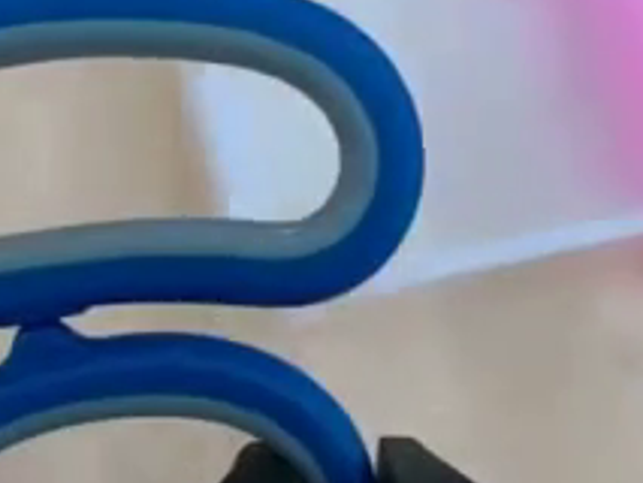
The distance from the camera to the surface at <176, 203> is 227 millimetres.
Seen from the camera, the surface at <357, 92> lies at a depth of 94 millimetres.
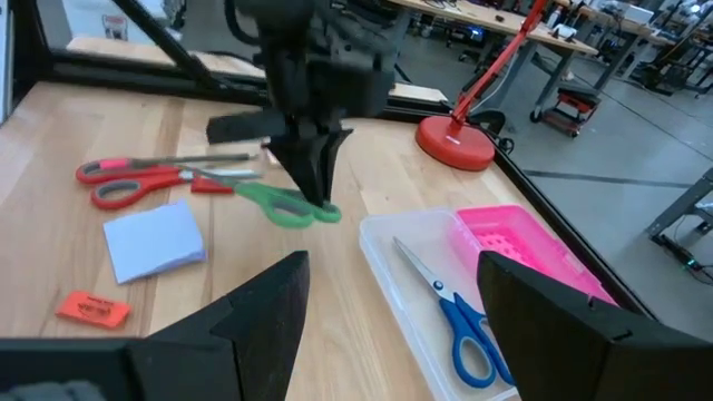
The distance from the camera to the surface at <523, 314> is 81 millimetres.
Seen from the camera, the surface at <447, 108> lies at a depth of 744 millimetres.
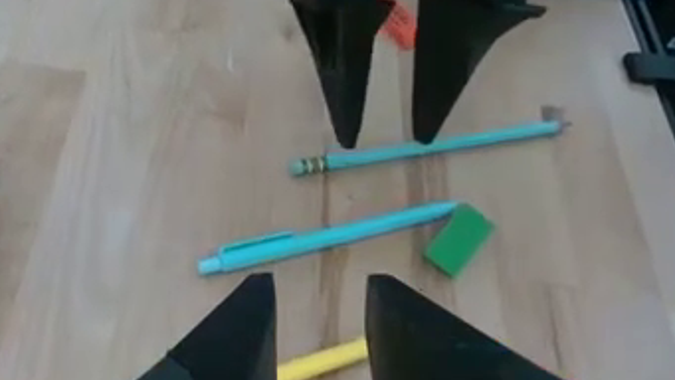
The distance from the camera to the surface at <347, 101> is 287 millimetres.
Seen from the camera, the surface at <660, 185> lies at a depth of 411 millimetres.
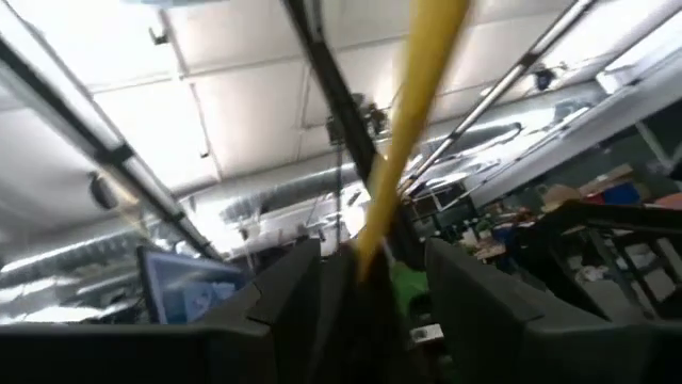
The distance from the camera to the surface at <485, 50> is 3538 millimetres.
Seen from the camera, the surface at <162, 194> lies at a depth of 2851 millimetres.
